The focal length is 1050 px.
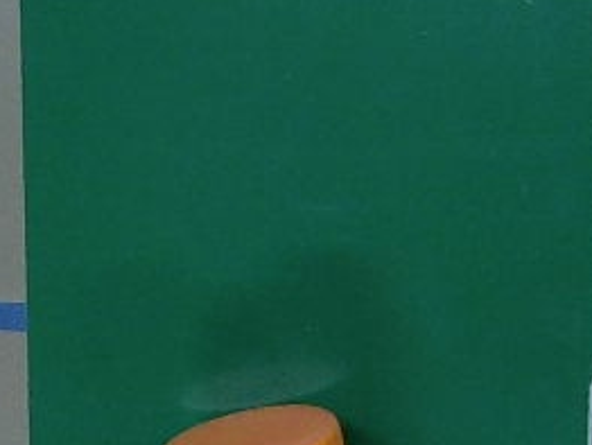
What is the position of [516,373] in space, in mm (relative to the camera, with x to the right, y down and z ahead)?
(56, 39, 271)

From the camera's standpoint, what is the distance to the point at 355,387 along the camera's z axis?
0.904ft

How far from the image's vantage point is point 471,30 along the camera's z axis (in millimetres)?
261

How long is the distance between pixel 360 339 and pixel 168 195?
6.2 cm

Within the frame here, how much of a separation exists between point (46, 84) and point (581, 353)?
0.153 metres

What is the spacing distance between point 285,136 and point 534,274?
7.2 cm

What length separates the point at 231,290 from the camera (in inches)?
10.82

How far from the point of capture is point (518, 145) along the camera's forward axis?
0.263m

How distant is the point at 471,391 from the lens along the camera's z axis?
273 millimetres

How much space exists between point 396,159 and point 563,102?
43 mm

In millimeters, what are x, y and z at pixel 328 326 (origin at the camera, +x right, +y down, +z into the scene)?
(8, 27, 274)

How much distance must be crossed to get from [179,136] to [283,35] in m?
0.037

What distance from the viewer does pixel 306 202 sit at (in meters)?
0.270

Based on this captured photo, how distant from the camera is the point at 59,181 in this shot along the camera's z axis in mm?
274

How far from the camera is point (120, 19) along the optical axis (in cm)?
26.8

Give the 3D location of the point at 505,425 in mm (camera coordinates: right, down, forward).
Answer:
(54, 52, 273)

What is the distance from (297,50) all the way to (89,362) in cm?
9.9

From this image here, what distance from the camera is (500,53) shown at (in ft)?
0.856
